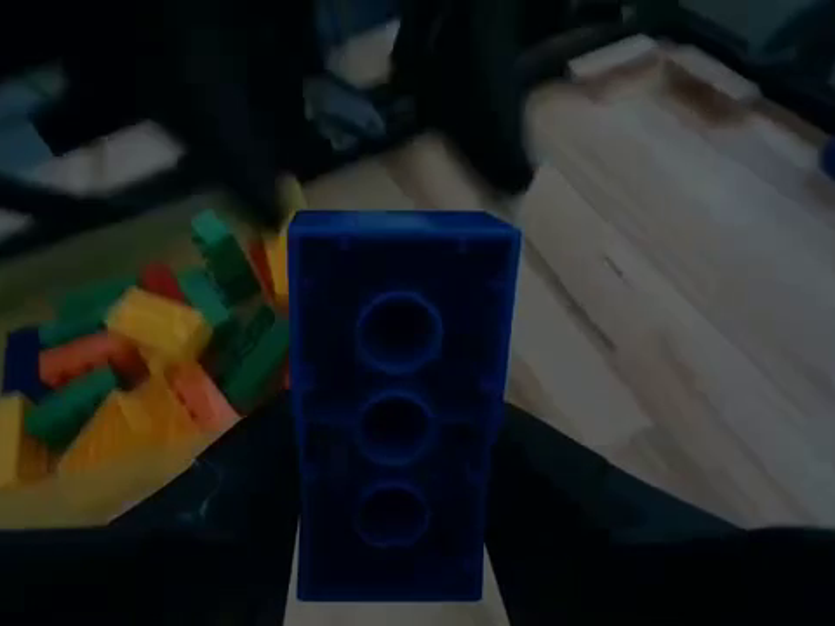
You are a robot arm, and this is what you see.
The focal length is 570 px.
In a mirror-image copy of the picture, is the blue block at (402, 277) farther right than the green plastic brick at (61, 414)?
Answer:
no
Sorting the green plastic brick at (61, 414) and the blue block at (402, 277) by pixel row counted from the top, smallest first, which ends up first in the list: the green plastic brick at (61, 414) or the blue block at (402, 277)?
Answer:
the blue block
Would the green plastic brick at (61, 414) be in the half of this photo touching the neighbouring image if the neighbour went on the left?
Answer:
yes
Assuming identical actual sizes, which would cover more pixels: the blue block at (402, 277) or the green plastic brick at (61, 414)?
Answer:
the blue block
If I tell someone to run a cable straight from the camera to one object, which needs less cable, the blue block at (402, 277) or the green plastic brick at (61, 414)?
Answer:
the blue block
